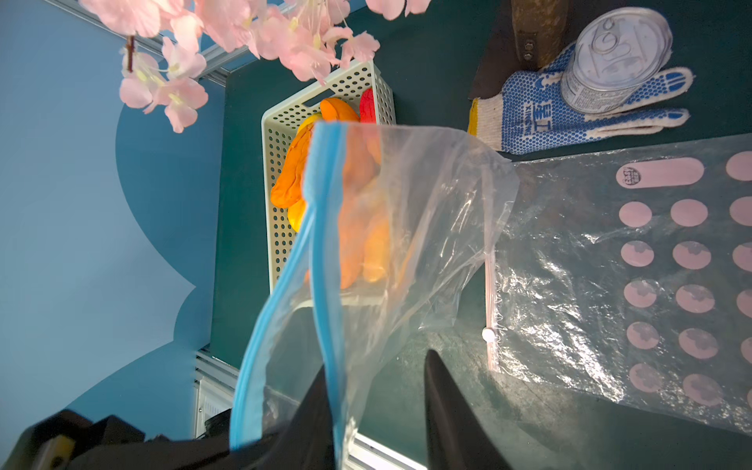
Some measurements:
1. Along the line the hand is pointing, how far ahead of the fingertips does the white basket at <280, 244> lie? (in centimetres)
34.6 centimetres along the approach axis.
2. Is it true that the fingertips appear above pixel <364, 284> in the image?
Nope.
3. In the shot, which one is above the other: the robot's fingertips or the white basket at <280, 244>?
In the shot, the white basket at <280, 244> is above the robot's fingertips.
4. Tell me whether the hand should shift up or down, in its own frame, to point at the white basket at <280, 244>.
The gripper should go down.
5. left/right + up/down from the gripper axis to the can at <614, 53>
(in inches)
To center the can at <614, 53> on the tool axis, the gripper moves 9.0 inches right and 4.3 inches up.
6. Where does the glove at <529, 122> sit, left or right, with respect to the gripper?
Right, that's it.
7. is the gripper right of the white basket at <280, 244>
yep
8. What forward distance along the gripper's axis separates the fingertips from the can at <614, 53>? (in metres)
Approx. 0.233 metres.
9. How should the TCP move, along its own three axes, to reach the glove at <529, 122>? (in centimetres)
Move 19.1 centimetres right, 4.2 centimetres up and 29.0 centimetres forward.
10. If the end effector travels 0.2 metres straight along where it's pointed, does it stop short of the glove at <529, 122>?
yep
